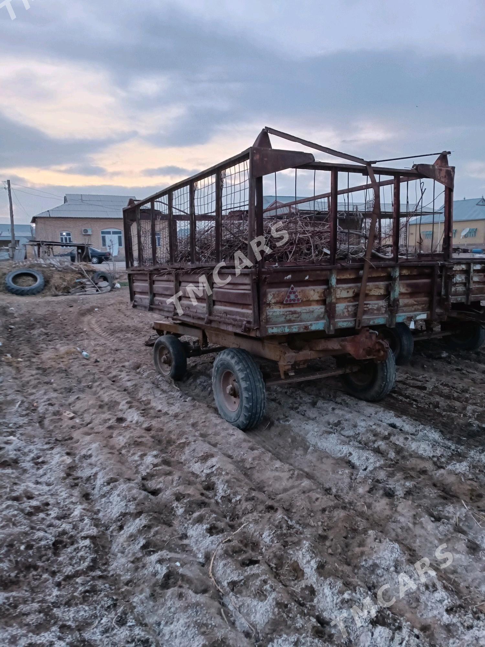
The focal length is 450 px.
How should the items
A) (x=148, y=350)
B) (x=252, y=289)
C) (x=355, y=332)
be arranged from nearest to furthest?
(x=252, y=289) < (x=355, y=332) < (x=148, y=350)

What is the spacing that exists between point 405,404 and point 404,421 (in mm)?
657

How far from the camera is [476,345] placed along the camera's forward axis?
7.20 meters

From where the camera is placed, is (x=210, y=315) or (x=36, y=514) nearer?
(x=36, y=514)

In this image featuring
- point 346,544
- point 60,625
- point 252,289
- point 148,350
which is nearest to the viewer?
point 60,625

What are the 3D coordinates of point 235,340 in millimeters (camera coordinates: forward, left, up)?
(4965, 77, -191)

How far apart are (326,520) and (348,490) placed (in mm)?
498

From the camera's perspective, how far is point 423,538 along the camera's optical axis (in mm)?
2967

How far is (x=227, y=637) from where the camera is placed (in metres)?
2.17

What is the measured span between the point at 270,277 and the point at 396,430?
2.01 m

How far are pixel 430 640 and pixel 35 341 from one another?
30.6ft

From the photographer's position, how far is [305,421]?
16.1 ft

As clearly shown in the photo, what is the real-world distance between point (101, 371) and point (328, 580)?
18.0 ft

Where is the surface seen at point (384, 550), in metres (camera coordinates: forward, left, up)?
(2.79, -0.88, -1.41)

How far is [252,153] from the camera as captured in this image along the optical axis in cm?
393

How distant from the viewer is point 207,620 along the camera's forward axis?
7.41 feet

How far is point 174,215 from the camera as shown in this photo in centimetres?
607

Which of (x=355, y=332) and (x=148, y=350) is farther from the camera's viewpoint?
(x=148, y=350)

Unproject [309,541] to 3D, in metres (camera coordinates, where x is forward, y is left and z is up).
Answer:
(2.85, -0.42, -1.38)

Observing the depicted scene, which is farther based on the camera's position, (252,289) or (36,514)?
(252,289)

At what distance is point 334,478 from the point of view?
147 inches

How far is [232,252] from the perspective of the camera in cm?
491

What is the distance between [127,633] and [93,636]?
16 centimetres
